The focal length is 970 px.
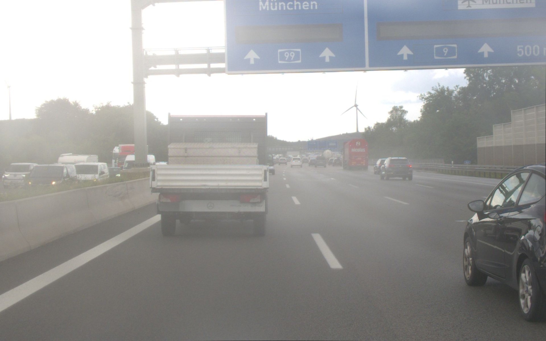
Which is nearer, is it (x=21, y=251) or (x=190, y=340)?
(x=190, y=340)

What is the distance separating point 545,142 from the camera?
259 ft

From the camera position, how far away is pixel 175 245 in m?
15.9

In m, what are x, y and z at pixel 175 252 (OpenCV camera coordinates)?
(-1.55, 1.37, 15.78)

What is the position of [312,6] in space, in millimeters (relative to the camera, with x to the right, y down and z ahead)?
(1939, -7428, 45290)

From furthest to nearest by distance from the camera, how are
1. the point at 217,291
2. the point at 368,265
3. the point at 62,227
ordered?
the point at 62,227 > the point at 368,265 > the point at 217,291

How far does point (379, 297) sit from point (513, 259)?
181cm

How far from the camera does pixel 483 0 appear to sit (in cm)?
4517

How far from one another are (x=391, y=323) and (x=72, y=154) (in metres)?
67.1

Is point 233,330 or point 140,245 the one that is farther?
point 140,245

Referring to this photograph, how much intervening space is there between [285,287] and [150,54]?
36476 millimetres

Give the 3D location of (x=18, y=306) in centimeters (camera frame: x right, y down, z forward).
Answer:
(-258, 141, 997)

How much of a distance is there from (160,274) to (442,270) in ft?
12.5

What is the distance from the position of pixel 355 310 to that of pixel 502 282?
1.53 meters

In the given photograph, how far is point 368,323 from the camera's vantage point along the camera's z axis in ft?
29.6

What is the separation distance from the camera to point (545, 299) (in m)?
8.51

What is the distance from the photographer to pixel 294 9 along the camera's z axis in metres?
45.3

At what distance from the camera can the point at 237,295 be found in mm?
10692

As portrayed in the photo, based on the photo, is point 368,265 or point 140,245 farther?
point 140,245

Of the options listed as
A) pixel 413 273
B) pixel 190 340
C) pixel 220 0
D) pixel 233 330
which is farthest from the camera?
pixel 220 0

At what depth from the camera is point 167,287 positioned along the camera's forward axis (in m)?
11.5

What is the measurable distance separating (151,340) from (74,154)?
67810 mm

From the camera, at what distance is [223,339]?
27.0 ft
